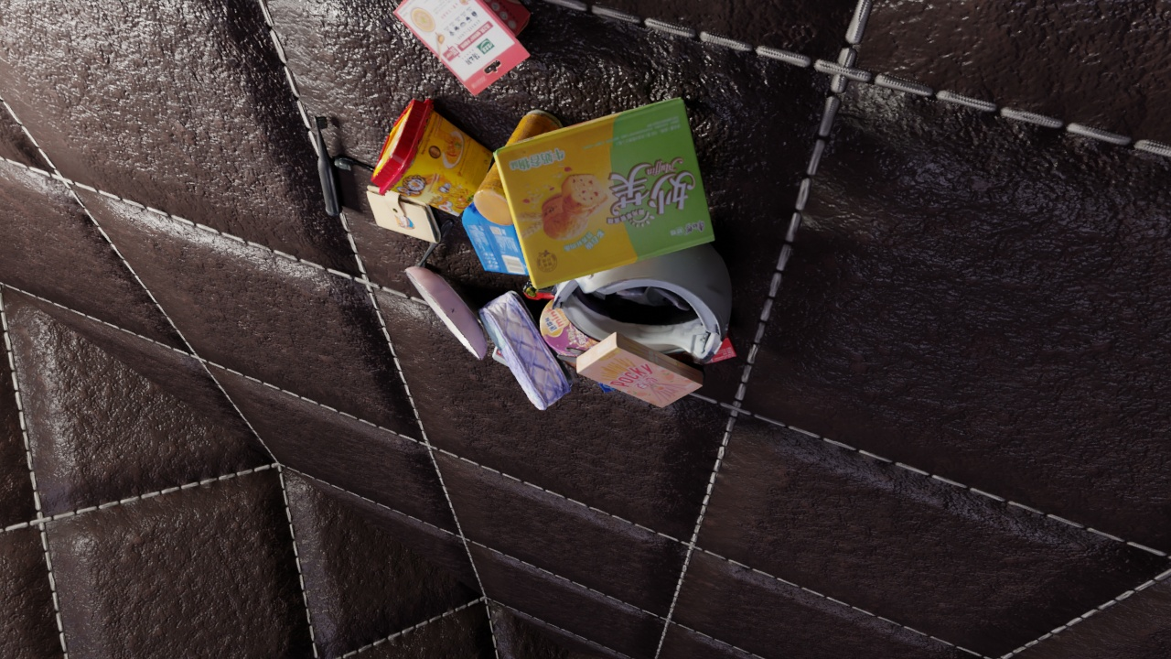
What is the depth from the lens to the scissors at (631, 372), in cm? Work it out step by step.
Opposite edges: (583, 353), (686, 395)
Physical size parallel to the image plane ~ 15.8 cm
Size in pixels = sqrt((686 - 583)**2 + (395 - 353)**2) = 111 px
Focal length ~ 840 px
Distance = focal length * physical size / size in pixels = 840 * 15.8 / 111 = 119.6 cm
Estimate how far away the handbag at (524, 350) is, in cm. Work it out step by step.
Opposite edges: (492, 300), (554, 403)
Physical size parallel to the image plane ~ 19.4 cm
Size in pixels = sqrt((554 - 492)**2 + (403 - 300)**2) = 120 px
Distance = focal length * physical size / size in pixels = 840 * 19.4 / 120 = 135.8 cm
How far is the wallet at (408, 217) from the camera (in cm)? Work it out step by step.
Opposite edges: (367, 186), (439, 240)
Physical size parallel to the image plane ~ 13.9 cm
Size in pixels = sqrt((439 - 367)**2 + (240 - 186)**2) = 90 px
Distance = focal length * physical size / size in pixels = 840 * 13.9 / 90 = 129.7 cm
